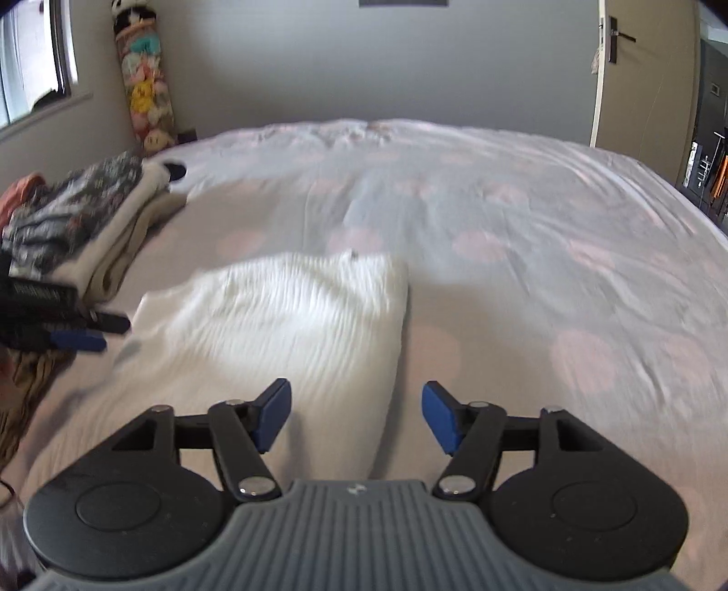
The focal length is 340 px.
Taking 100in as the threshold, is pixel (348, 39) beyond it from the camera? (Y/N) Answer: N
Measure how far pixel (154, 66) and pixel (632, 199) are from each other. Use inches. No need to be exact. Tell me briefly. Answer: 89in or so.
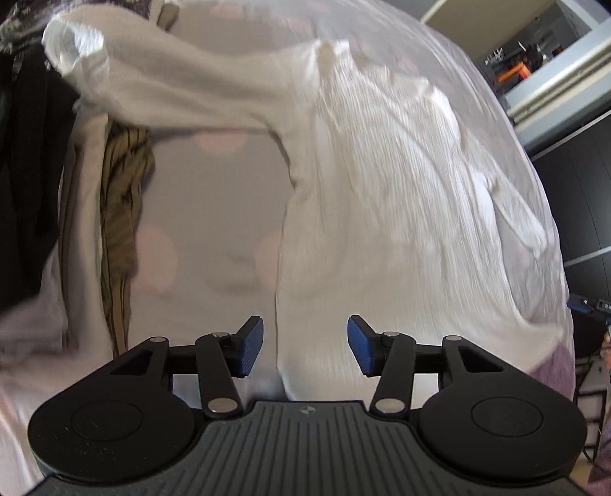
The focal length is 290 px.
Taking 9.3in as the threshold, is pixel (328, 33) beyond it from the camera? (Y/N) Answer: Y
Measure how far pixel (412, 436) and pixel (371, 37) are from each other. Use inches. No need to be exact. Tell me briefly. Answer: 32in or so.
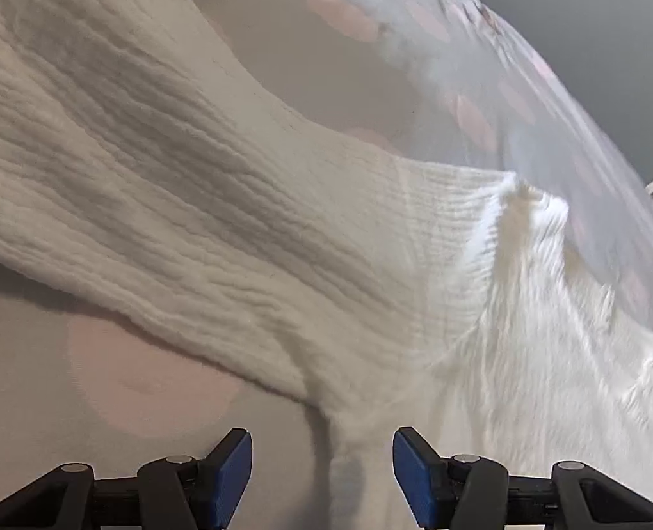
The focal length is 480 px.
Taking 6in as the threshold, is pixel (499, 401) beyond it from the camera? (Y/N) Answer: Y
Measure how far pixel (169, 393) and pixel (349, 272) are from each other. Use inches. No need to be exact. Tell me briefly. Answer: 4in or so.
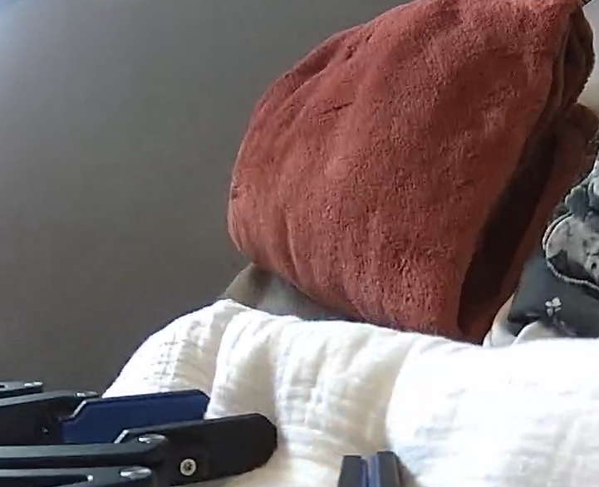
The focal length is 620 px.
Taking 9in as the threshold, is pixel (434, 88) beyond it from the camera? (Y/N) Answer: Y
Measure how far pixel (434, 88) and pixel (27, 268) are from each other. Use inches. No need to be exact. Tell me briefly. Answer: 43in or so.
